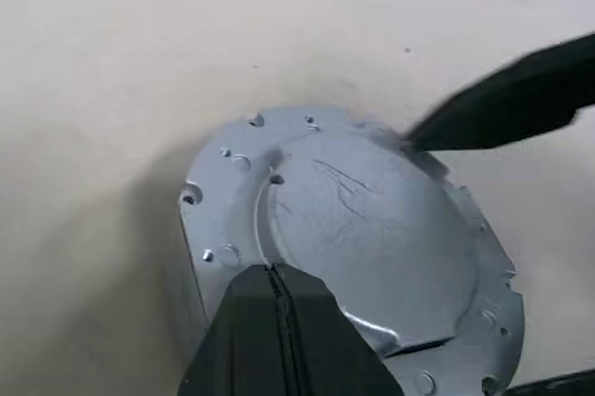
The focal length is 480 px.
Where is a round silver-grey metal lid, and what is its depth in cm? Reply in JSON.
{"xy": [319, 192], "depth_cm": 12.1}
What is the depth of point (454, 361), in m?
0.106
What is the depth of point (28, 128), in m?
0.144
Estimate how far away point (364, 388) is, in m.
0.063
